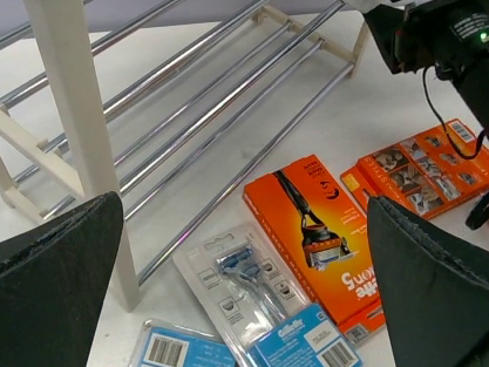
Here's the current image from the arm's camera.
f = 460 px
Input: Swinging the camera right or left would put the orange pack at (419, 172) closer to the centre of view. Which is it?
(A) left
(B) right
Output: (B) right
Input: If a grasp were aimed at the exact centre of this view, on which side of the gripper would the orange pack at (419, 172) be, left or right?
(A) left
(B) right
Output: (B) right
Input: If the gripper must move away from the chrome rod at (163, 256), should it shift right or left in this view?
(A) right
(B) left
Output: (A) right
